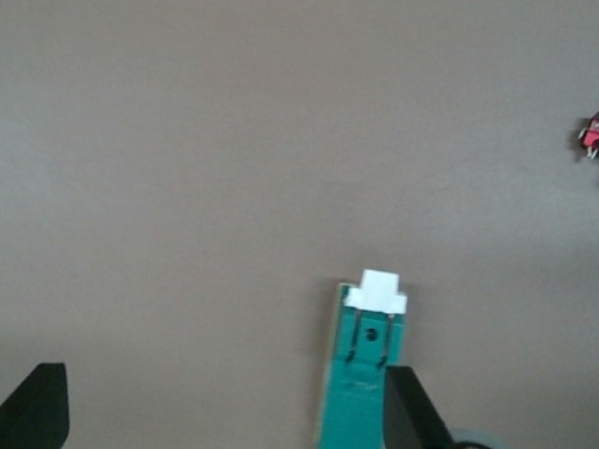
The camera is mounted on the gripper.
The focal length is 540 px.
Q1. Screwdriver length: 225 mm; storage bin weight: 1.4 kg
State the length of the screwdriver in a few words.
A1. 225 mm

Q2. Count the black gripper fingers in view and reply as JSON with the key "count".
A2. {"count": 2}

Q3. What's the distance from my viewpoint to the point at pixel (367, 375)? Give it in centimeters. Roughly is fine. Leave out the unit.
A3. 39

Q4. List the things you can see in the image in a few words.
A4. Teal object with white end, small red object, dark gripper fingers

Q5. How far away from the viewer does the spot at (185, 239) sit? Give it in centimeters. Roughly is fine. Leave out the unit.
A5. 42

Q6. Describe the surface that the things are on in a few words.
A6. Plain greyish-brown flat surface

